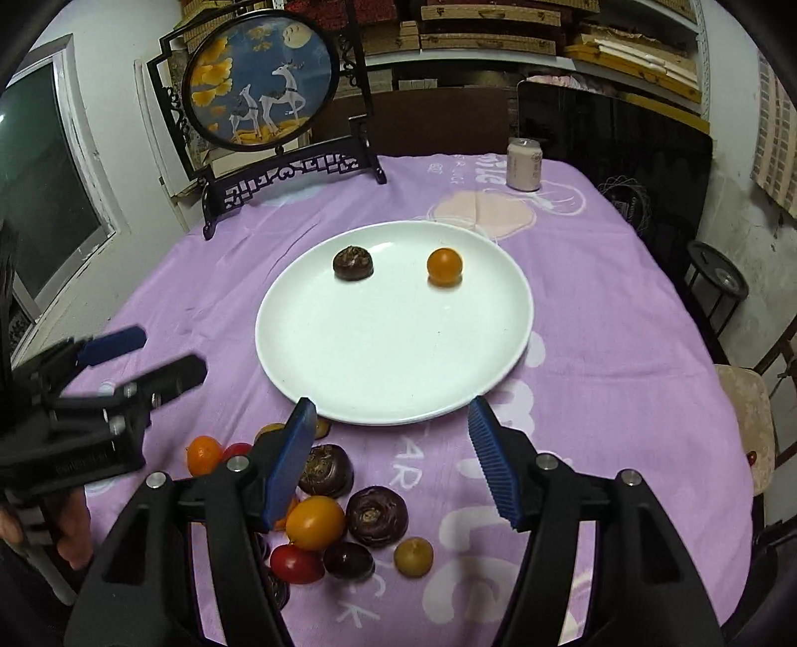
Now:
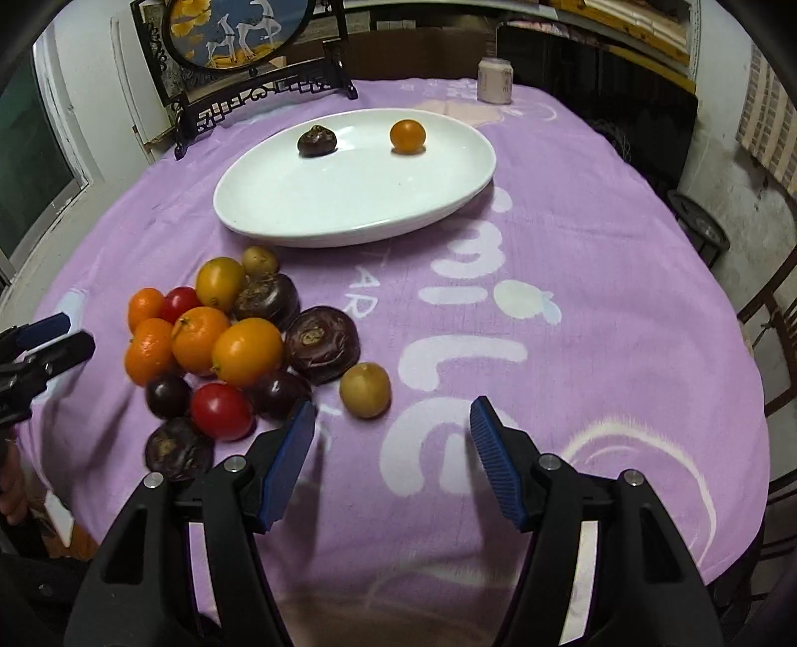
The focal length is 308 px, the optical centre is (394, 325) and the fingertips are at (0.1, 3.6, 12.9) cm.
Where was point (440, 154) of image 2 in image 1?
[477, 292]
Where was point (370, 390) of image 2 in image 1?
[418, 563]
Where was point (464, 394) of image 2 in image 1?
[492, 555]
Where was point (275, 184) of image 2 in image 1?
[314, 323]
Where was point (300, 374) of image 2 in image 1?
[360, 542]
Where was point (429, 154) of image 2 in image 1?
[466, 289]
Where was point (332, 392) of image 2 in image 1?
[385, 552]
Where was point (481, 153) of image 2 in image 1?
[519, 299]
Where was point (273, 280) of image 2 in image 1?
[330, 457]
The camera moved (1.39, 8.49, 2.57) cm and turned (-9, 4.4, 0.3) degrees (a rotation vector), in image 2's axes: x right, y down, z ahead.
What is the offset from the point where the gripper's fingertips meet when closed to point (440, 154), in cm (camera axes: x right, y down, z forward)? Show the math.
In image 1: (477, 292)
Lens distortion: too large to triangulate
Depth by eye ≈ 27.3 cm
Right of the camera ≈ 4.6 cm
Down from the camera ≈ -17.3 cm
From the fingertips = (right, down, depth) - fingertips = (4.6, -17.3, 27.3) - (0.1, 3.6, 12.9) = (4.5, -20.9, 14.4) cm
Between the fingers? no
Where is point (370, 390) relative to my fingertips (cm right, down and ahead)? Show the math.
In image 1: (418, 563)
Lens distortion: too large to triangulate
Depth by eye ≈ 13.2 cm
Right of the camera = (x - centre x) * depth / focal length = (370 - 394) * 13.2 / 308 = -1.0 cm
Down from the camera = (y - centre y) * depth / focal length = (390 - 325) * 13.2 / 308 = 2.8 cm
From the fingertips = (right, down, depth) - fingertips = (-1.0, 2.8, 13.2) - (0.1, 3.6, 12.9) = (-1.1, -0.8, 0.3) cm
Between the fingers? yes
